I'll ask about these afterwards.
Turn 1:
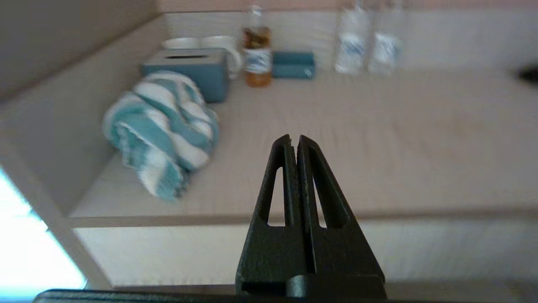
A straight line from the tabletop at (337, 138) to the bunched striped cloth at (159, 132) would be 0.29m long.
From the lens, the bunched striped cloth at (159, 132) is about 0.38m away.
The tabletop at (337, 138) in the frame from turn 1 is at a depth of 0.48m.
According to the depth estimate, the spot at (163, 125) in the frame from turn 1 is 0.38m from the camera.
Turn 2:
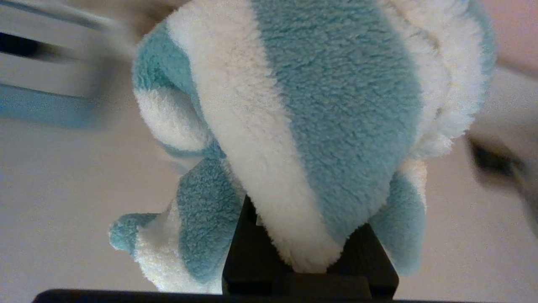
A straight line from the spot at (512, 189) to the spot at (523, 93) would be 0.21m long.
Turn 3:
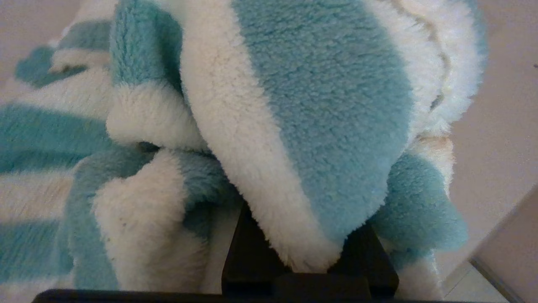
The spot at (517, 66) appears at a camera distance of 0.17m.
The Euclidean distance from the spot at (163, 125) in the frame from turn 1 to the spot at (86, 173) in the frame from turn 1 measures 0.13m.
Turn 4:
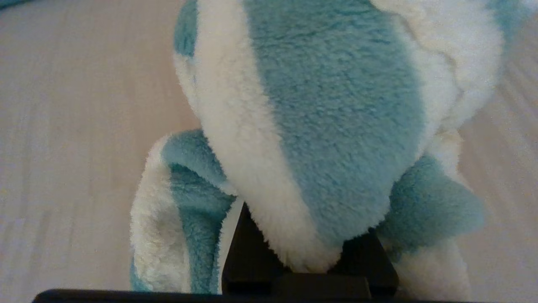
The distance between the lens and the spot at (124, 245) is 0.15m.
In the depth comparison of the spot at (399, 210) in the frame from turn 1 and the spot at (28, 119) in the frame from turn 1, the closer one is the spot at (28, 119) in the frame from turn 1.
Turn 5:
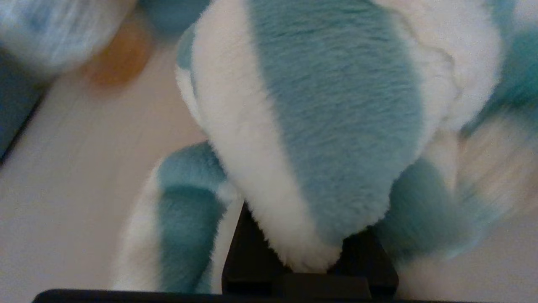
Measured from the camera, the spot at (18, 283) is 0.16m away.
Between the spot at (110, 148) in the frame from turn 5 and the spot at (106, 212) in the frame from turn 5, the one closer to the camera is the spot at (106, 212) in the frame from turn 5.
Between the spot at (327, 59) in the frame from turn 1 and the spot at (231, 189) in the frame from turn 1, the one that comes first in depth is the spot at (231, 189) in the frame from turn 1.
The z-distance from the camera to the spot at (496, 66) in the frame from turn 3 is 0.17m.
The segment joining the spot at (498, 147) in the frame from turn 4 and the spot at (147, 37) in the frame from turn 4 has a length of 0.26m.
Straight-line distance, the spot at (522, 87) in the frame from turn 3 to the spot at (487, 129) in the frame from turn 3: 0.04m.
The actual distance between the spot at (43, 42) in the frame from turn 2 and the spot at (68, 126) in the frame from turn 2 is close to 0.10m.
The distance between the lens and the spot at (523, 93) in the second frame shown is 0.60m.
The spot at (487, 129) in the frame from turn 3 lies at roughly 0.15m from the camera.
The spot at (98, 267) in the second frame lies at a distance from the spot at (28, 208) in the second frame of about 0.11m.
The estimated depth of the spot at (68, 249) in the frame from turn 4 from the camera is 0.15m.
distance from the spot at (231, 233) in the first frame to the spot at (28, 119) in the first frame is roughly 0.26m
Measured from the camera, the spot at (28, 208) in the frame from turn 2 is 0.32m away.
